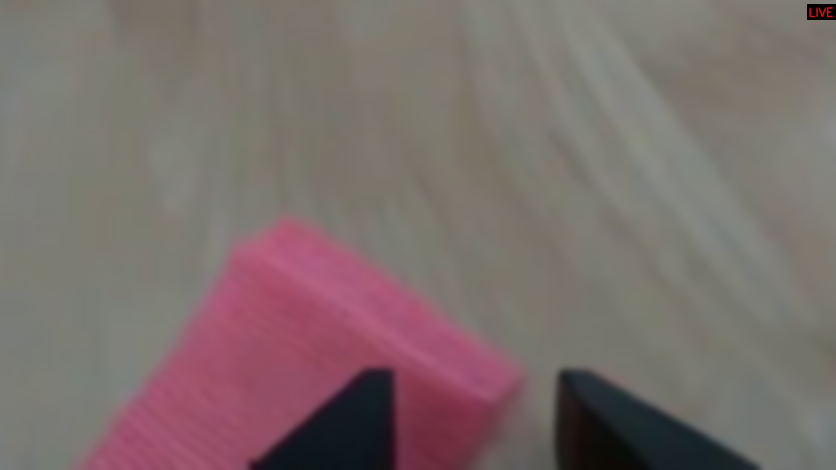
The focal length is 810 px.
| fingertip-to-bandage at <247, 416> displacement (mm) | 35 to the left; 13 down; 17 forward |
